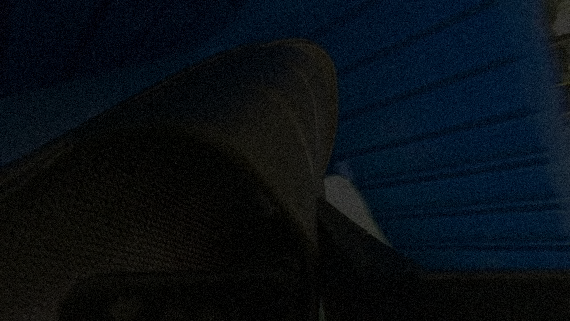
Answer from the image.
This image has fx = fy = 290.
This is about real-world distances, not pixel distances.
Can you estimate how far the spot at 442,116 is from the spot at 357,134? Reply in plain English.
It comes to 2.4 inches.
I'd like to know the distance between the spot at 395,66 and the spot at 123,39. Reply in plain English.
I get 6.3 inches.
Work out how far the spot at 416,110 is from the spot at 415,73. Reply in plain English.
My estimate is 1.0 inches.
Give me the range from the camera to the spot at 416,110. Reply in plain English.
The spot at 416,110 sits about 7.7 inches away.
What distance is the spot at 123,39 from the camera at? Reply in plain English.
It's about 5.8 inches away.
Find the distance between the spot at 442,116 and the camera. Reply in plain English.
Estimated at 7.5 inches.
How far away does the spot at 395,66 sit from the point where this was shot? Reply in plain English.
Roughly 7.4 inches.
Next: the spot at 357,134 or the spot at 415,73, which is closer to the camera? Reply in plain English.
The nearer one is the spot at 415,73.
